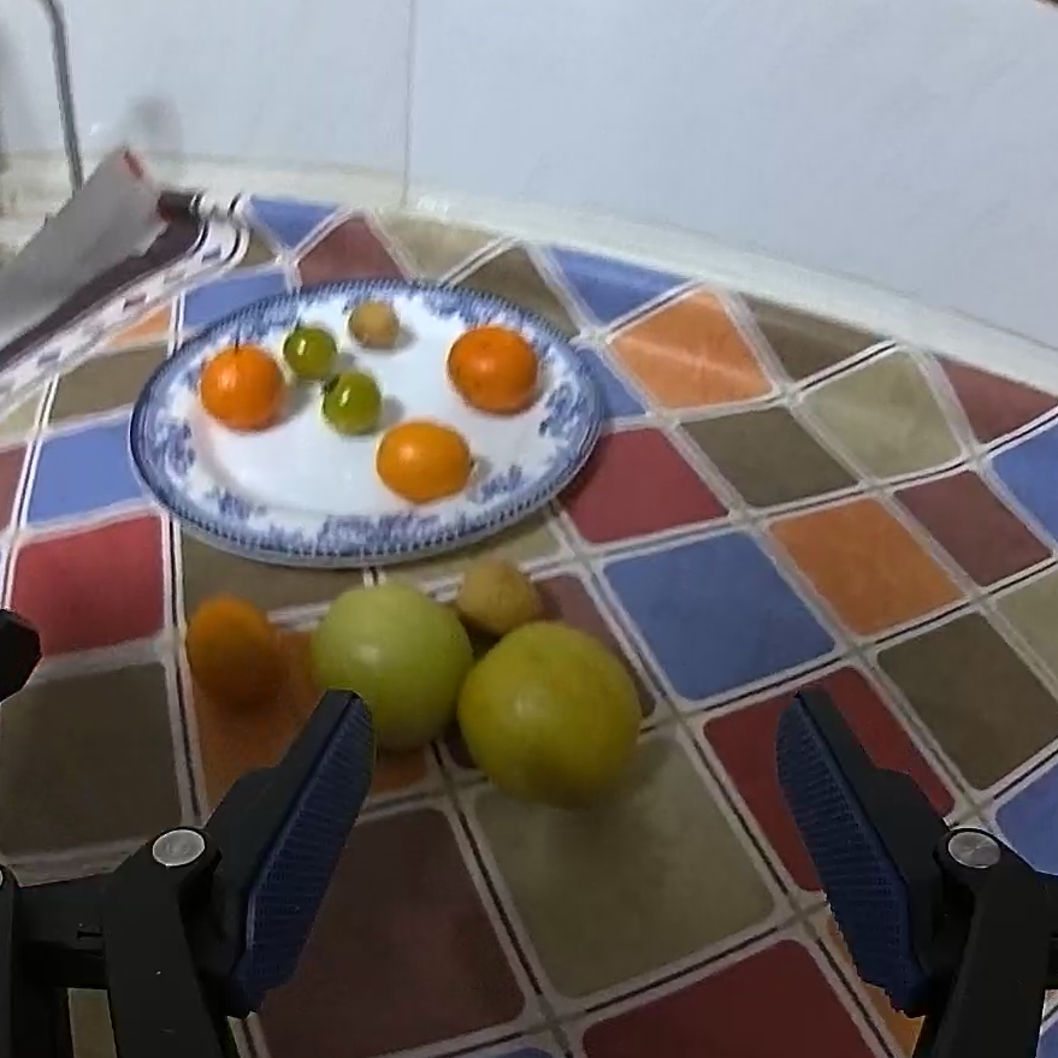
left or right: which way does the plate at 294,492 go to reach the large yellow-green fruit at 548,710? Right
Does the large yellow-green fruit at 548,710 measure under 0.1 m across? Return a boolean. True
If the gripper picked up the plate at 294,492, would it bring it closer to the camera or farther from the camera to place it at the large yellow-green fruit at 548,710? Closer
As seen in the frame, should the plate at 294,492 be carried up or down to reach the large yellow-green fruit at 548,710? Down
